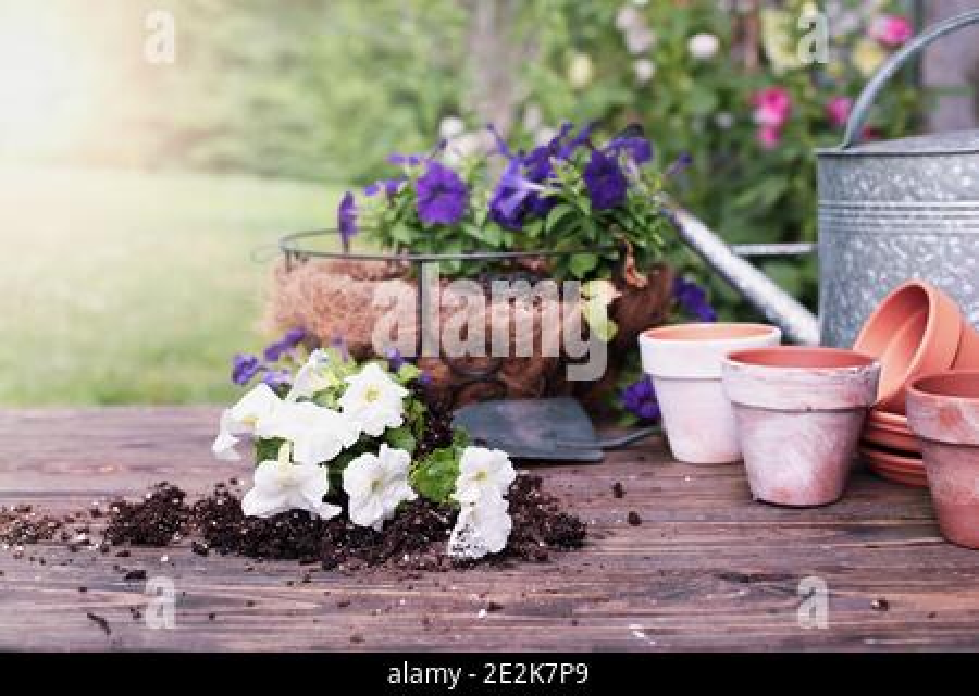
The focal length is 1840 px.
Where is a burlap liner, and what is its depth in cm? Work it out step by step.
Position in the image: (457, 377)
Endpoints: (270, 299), (631, 346)
Size in pixels = sqrt((631 - 270)^2 + (346 - 299)^2) = 364 px
Real size ≈ 27.0 cm
Distance = focal length * real size / size in pixels = 1840 * 27.0 / 364 = 136.5 cm
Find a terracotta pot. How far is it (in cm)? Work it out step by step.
Position in the image: (799, 418)
Endpoints: (792, 505), (806, 349)
Size in pixels = sqrt((806 - 792)^2 + (505 - 349)^2) = 157 px
Real size ≈ 10.2 cm
Distance = focal length * real size / size in pixels = 1840 * 10.2 / 157 = 119.5 cm
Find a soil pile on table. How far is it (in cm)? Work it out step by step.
Position in the image: (392, 540)
Endpoints: (201, 531), (584, 527)
Size in pixels = sqrt((584 - 201)^2 + (531 - 527)^2) = 383 px
Real size ≈ 23.9 cm
Distance = focal length * real size / size in pixels = 1840 * 23.9 / 383 = 114.8 cm
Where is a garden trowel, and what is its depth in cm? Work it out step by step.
Position in the image: (540, 429)
Endpoints: (455, 418), (658, 431)
Size in pixels = sqrt((658 - 455)^2 + (431 - 418)^2) = 203 px
Real size ≈ 14.8 cm
Distance = focal length * real size / size in pixels = 1840 * 14.8 / 203 = 134.1 cm
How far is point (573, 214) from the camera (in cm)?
139.5
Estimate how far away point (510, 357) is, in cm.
135.6
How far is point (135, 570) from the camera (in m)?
1.115
